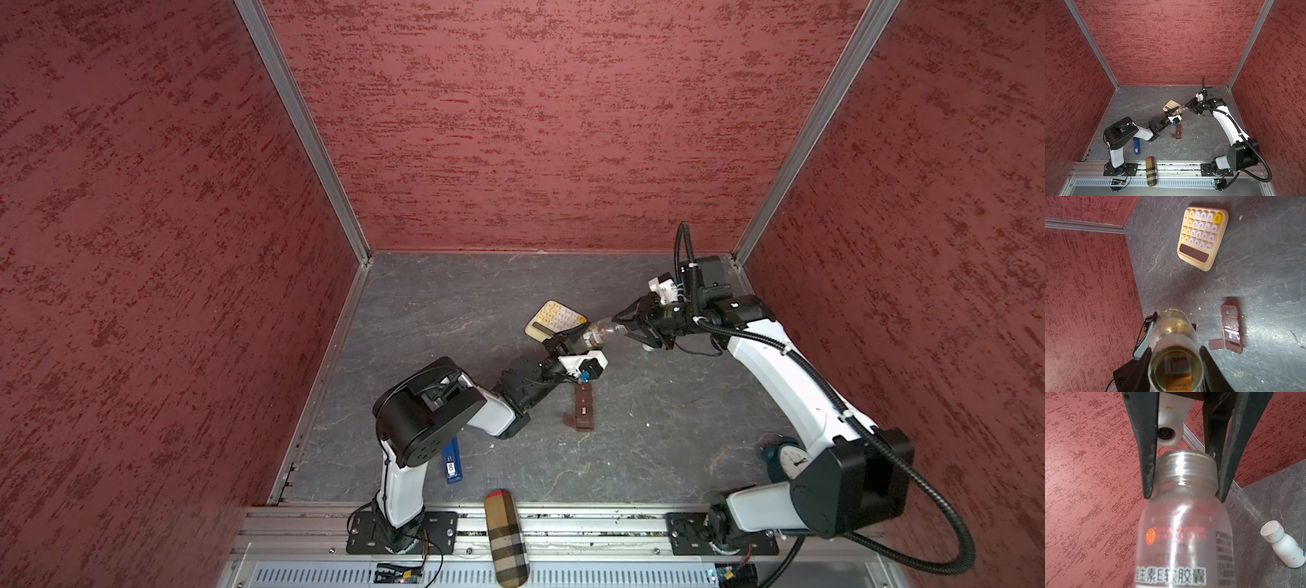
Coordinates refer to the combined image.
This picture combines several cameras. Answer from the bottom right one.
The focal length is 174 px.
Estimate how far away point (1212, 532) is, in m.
0.075
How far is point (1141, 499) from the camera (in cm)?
56.6
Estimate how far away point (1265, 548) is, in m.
0.356
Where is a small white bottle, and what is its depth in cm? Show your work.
Position in the image: (1285, 547)
Endpoints: (1274, 552), (1292, 537)
Apparent size = sqrt((1292 - 1274)^2 + (552 - 537)^2) = 23 px
Real size ≈ 3.4 cm
Depth = focal length * real size / apparent size = 174 * 3.4 / 23 = 25.7 cm
